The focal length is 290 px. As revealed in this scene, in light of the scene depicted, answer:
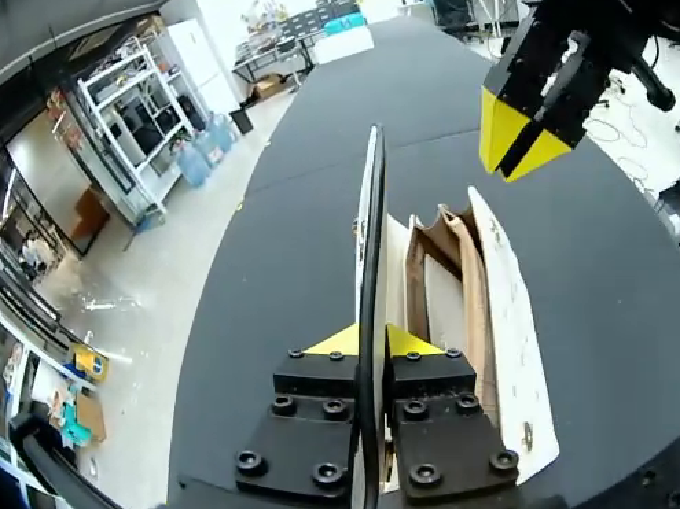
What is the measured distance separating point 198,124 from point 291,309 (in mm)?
4141

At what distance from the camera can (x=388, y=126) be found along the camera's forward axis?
57.4 centimetres

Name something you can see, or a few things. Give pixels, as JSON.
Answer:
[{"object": "thin black strap", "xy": [371, 228]}]

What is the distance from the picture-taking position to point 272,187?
1.941 feet

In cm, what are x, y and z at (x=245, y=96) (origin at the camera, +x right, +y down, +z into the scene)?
(-180.5, -279.1, 453.0)

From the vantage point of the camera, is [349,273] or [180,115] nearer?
[349,273]

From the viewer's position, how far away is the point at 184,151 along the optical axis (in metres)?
2.776

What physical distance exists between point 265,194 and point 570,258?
545 mm

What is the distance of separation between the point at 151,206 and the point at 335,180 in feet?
11.079

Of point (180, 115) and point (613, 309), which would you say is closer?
point (613, 309)

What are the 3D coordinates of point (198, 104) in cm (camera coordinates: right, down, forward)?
(-209.0, -204.1, 339.8)

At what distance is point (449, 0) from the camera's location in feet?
9.376

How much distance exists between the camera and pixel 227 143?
3.312 metres

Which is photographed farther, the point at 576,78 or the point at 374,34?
the point at 374,34

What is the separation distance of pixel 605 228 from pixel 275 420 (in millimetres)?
384

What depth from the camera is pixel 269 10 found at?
12.161 feet

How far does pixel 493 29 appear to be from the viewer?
9.918ft

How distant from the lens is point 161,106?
309.8 centimetres
